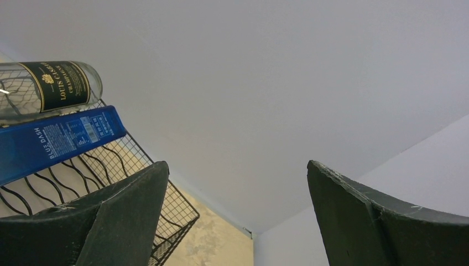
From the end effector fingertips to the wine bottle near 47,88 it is 34.2 cm.
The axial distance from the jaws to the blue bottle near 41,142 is 11.7 cm.
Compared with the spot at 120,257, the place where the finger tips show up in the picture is higher.
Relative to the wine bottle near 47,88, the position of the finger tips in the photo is lower.
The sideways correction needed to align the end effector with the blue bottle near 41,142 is 24.5 cm to the left.
